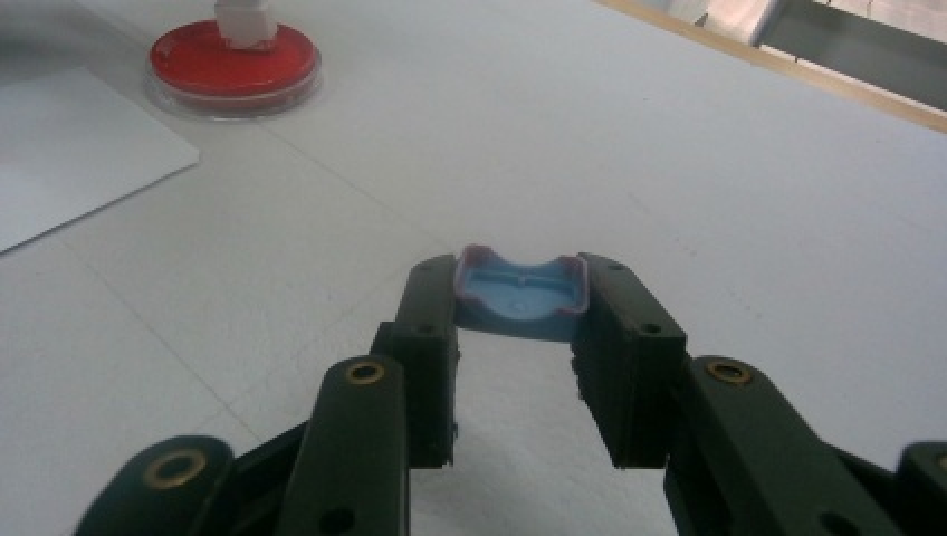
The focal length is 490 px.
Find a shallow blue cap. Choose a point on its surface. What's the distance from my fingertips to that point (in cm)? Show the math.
Where the fingertips would meet: at (511, 295), depth ≈ 11.2 cm
Shallow blue cap: at (521, 293), depth ≈ 8.4 cm
Ahead = object depth - fingertip depth = 8.4 - 11.2 = -2.8 cm
Right of the fingertips ≈ 0.0 cm
Down from the fingertips ≈ -0.2 cm
Straight-line distance = √(ahead² + right² + down²) = √((-2.8)² + 0.0² + (-0.2)²) = 2.8 cm
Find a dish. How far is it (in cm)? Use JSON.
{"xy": [235, 61], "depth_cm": 23.5}
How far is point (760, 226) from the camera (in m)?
0.221
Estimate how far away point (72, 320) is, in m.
0.148
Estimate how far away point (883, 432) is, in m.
0.157
